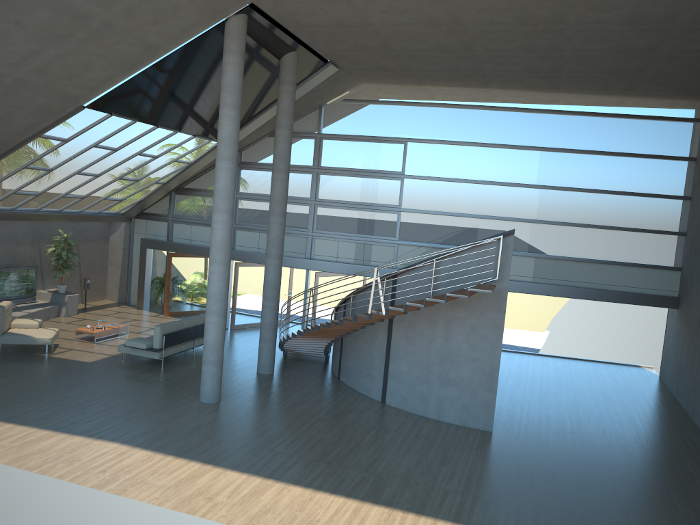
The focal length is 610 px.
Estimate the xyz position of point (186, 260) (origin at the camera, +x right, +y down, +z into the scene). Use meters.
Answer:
(-5.09, -0.05, 18.84)

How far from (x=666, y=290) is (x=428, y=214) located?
20.8 feet

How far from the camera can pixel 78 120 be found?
12.0 m

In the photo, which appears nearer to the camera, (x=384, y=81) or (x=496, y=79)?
(x=496, y=79)

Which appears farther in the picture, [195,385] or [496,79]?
[496,79]

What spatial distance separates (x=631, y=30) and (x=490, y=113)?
5.69m

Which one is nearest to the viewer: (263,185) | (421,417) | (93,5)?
(93,5)

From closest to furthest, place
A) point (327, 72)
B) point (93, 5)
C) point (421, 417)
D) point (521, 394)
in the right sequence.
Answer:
point (93, 5) → point (421, 417) → point (521, 394) → point (327, 72)

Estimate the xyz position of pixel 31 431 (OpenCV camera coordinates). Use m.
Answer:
(-4.80, 2.53, 9.12)

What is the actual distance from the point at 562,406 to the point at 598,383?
2.75 metres

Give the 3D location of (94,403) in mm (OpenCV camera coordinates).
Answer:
(-4430, 2449, 10517)

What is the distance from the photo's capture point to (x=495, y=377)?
1075 centimetres

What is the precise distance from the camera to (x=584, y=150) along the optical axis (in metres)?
15.4

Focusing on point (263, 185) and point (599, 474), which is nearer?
point (599, 474)

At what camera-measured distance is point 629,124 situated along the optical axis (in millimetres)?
15280

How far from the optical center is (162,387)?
11738mm

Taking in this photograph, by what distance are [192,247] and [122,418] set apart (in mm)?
8866

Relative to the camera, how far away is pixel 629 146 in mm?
15325

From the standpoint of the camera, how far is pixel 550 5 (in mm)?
9373

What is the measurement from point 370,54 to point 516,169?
511cm

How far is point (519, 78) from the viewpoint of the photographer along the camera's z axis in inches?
559

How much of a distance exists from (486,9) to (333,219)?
8.07 m

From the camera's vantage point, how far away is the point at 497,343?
35.1 ft
